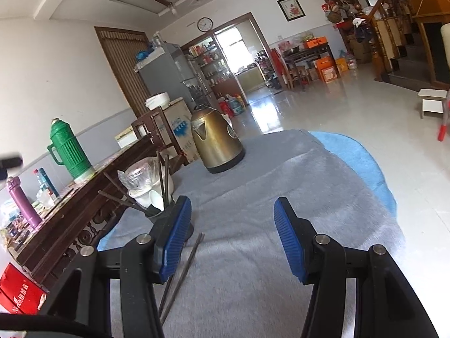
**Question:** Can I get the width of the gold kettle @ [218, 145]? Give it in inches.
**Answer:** 5.5 in.

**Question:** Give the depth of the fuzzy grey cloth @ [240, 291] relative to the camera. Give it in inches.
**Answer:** 10.2 in.

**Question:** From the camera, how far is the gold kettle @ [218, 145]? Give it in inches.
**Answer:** 26.2 in.

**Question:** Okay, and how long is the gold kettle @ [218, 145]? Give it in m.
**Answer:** 0.221 m.

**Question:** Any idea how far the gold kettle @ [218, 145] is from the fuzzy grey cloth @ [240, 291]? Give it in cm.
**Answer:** 47.1 cm.

